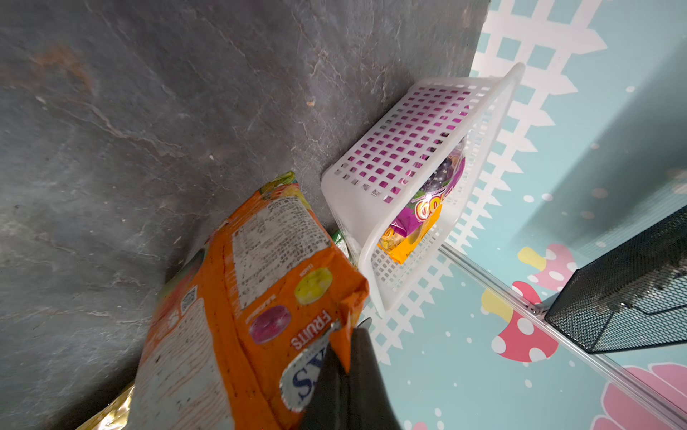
[request] Can you tell how far the surface at <318, 240> is from the camera?
A: 55.5 cm
B: 118.9 cm
C: 12.1 cm
D: 25.9 cm
[reply] C: 12.1 cm
[request] Can you tell how far the surface at <507, 406> is from the camera?
A: 68.4 cm
B: 135.6 cm
C: 34.5 cm
D: 269.1 cm
[reply] A: 68.4 cm
[request] Can you tell how far the surface at <478, 333> is from the camera?
A: 78.6 cm
B: 121.9 cm
C: 189.2 cm
[reply] A: 78.6 cm
[request] Can you tell how far the surface at <168, 63> is from the camera?
A: 5.8 cm
B: 1.2 cm
C: 12.7 cm
D: 2.7 cm
[reply] C: 12.7 cm
